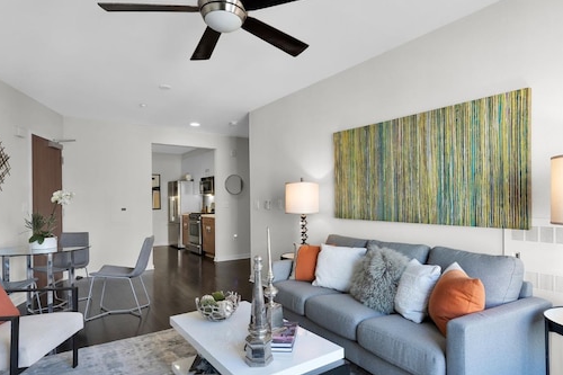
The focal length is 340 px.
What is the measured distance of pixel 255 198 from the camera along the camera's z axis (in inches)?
208

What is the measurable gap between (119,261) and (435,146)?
213 inches

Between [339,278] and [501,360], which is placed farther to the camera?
[339,278]

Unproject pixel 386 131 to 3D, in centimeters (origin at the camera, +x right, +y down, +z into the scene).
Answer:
(100, -53, 320)

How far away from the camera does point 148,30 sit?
2.80 metres

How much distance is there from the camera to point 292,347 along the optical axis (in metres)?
1.76

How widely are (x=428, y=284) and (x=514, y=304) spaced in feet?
1.54

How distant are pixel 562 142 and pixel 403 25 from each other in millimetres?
1438

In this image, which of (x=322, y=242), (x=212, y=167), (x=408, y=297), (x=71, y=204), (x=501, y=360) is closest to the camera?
(x=501, y=360)

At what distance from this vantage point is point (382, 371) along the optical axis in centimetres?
202

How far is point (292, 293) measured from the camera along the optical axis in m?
2.88

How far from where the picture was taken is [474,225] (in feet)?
8.20

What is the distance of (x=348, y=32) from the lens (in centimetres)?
285

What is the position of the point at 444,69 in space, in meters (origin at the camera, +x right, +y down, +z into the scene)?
(1.32, -0.95, 2.75)

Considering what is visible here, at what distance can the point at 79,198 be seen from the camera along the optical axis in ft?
18.6

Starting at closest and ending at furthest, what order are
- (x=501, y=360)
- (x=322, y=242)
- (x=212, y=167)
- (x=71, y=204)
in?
(x=501, y=360), (x=322, y=242), (x=71, y=204), (x=212, y=167)

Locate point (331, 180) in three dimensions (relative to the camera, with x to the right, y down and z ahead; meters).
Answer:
(0.58, -0.07, 3.89)

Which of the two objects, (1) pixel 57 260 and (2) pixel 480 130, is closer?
(2) pixel 480 130

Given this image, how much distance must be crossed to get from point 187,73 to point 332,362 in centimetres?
320

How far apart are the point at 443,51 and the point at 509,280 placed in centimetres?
184

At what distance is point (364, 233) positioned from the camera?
136 inches

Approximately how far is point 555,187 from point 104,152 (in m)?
6.11

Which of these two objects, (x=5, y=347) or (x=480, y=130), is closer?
(x=5, y=347)
